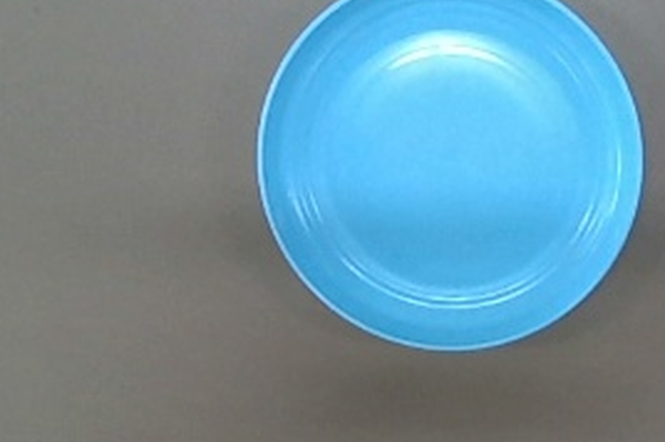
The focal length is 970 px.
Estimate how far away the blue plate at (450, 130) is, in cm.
49.5
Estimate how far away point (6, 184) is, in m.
0.524
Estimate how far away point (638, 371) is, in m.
0.544
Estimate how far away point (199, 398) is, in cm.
55.5
